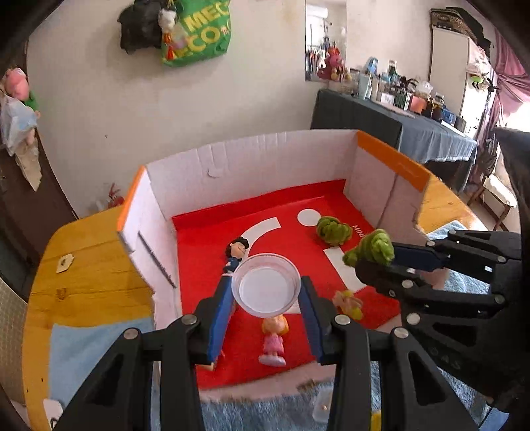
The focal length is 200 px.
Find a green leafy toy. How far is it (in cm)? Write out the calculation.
Position in the image: (334, 232)
Edges: (327, 243), (339, 221)
Size in the image = √((339 − 327)² + (243 − 221)²) = 25 px
Actual size ≈ 3.0 cm
Distance from the camera = focal length × actual size / size in the image = 200 × 3.0 / 25 = 24.0 cm
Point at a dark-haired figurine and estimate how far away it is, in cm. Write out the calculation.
Position in the image: (236, 249)
Edges: (223, 271), (243, 237)
Size in the image = √((243 − 223)² + (271 − 237)²) = 39 px
Actual size ≈ 4.5 cm
Distance from the camera = focal length × actual size / size in the image = 200 × 4.5 / 39 = 23.1 cm
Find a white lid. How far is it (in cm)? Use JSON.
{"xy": [265, 281], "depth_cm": 12.5}
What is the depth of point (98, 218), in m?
0.303
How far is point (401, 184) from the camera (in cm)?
19.6
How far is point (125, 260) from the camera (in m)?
0.236
